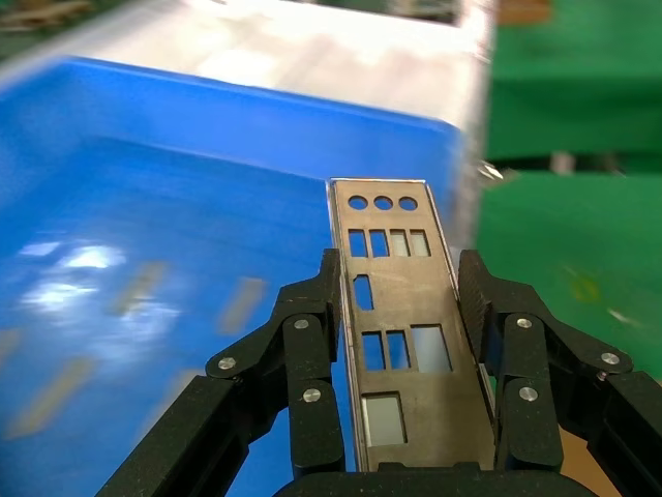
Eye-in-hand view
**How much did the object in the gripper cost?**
The photo can't show that.

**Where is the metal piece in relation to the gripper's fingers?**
The metal piece is held between the gripper's two black fingers.

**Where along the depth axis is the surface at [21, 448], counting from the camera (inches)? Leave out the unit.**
8.8

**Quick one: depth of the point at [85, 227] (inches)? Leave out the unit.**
13.1

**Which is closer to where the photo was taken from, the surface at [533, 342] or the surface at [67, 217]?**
surface at [533, 342]

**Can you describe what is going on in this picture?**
A black two-fingered gripper is holding a flat metal piece with round and rectangular cutouts. Behind it, out of focus, is a blue container with several pale, elongated shapes in it. A green surface fills much of the right side.

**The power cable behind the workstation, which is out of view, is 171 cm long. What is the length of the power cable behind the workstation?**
171 cm

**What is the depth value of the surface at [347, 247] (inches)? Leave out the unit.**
6.7

